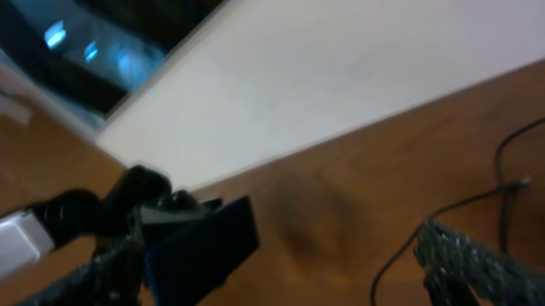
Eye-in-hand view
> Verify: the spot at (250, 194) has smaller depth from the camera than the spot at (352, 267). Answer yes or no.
no
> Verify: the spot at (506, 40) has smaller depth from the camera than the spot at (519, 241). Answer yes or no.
no
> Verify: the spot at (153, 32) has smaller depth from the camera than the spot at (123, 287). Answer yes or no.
no
